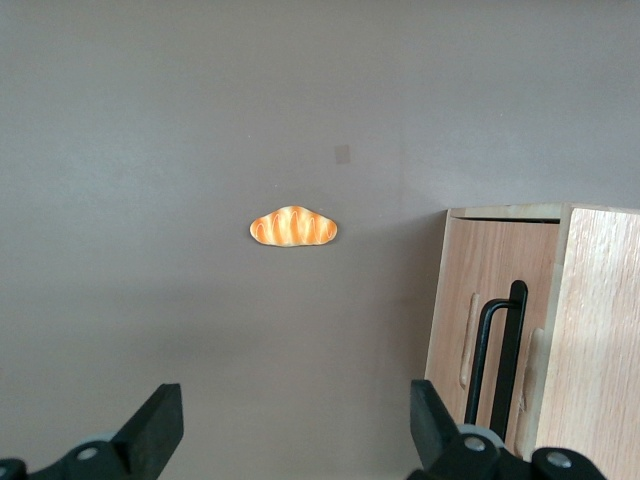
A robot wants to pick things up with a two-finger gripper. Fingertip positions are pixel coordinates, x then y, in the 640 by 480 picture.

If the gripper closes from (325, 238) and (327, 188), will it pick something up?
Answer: No

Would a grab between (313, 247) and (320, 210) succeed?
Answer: Yes

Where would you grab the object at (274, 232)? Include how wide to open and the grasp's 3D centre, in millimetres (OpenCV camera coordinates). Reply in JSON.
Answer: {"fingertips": [[294, 200], [294, 250]], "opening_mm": 81, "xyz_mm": [-46, -32, 629]}

